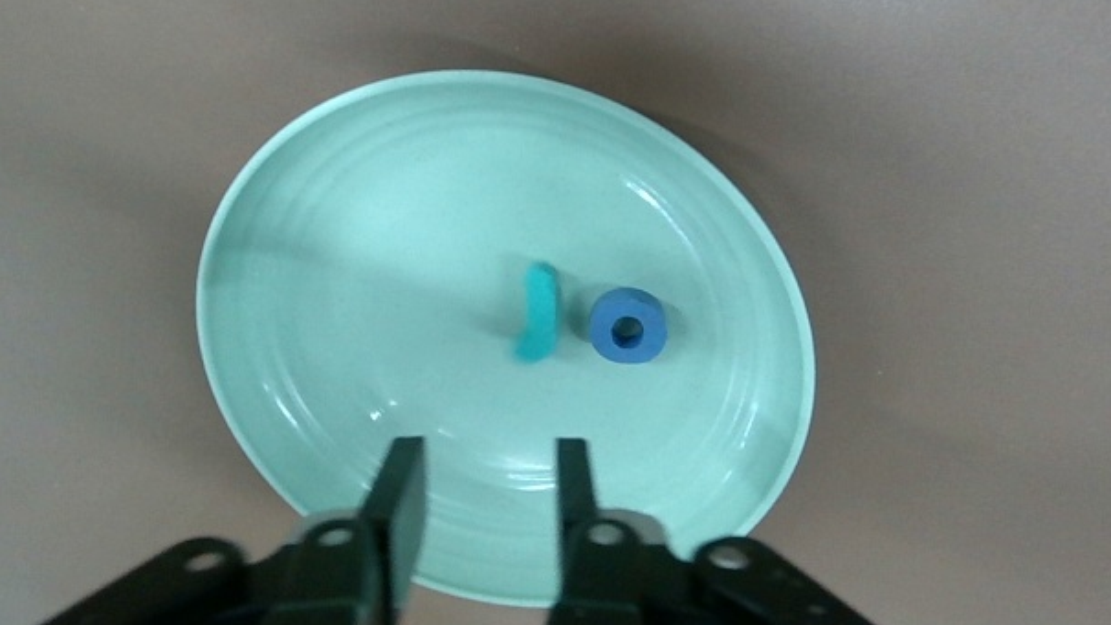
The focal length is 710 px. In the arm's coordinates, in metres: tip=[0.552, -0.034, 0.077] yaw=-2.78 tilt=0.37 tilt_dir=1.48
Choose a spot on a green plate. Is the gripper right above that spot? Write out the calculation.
Green plate: at (373, 242)
Where the gripper would land: (540, 301)
Gap right in the image ≈ -0.058 m
Gap up in the image ≈ 0.017 m
Image right, in the arm's axes = (cos(yaw), sin(yaw)) = (cos(-2.78), sin(-2.78)) = (-0.935, -0.354)
Image up, in the arm's axes = (-sin(yaw), cos(yaw)) = (0.354, -0.935)
Move = gap right · image right + gap up · image up = -0.058 · (-0.935, -0.354) + 0.017 · (0.354, -0.935) = (0.060, 0.005) m
Goal = tip + move = (0.552, -0.034) + (0.060, 0.005) = (0.612, -0.029) m
Distance to move = √(0.060² + 0.005²) = 0.060 m
Lined up (within 0.02 m)? 0.060 ≥ 0.02, so no
